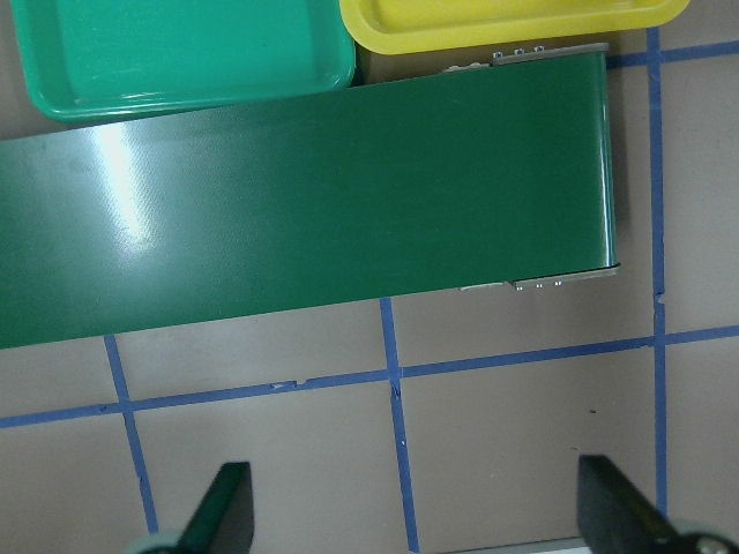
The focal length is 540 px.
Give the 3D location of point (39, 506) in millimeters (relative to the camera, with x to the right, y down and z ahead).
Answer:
(-318, 220, 511)

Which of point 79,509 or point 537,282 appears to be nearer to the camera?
point 537,282

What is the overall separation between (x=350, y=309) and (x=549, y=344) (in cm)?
17.9

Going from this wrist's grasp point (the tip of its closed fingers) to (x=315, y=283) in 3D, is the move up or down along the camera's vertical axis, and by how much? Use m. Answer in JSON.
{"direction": "up", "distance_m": 0.053}

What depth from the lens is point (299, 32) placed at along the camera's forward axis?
0.421 meters

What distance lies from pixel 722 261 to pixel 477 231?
24.0 cm

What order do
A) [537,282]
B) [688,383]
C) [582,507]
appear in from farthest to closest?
[688,383]
[537,282]
[582,507]

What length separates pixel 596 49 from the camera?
360 mm

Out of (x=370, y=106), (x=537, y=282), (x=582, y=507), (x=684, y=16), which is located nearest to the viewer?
(x=582, y=507)

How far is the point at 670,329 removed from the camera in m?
0.474

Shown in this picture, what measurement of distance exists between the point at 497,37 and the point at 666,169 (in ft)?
0.596

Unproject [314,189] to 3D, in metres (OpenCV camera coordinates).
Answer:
(-0.041, -0.062, 0.380)

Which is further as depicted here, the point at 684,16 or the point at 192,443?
the point at 192,443

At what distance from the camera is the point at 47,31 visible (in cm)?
41.3

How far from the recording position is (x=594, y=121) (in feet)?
1.216

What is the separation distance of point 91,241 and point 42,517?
309 millimetres

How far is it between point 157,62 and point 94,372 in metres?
0.274

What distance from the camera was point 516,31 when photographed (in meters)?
0.397

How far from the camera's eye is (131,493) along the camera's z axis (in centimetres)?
50.8

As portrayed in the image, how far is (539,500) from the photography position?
0.508m

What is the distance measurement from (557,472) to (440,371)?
150mm

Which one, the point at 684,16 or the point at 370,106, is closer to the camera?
the point at 370,106

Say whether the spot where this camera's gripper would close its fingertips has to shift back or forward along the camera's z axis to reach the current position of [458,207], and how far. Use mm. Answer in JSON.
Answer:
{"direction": "forward", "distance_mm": 221}

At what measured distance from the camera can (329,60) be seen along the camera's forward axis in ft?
1.374

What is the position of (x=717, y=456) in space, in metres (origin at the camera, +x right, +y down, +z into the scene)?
(0.323, 0.168, 0.499)

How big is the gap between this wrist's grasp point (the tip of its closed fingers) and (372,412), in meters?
0.337

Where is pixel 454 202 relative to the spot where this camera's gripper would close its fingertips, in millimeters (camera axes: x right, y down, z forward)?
(47, -111, 221)
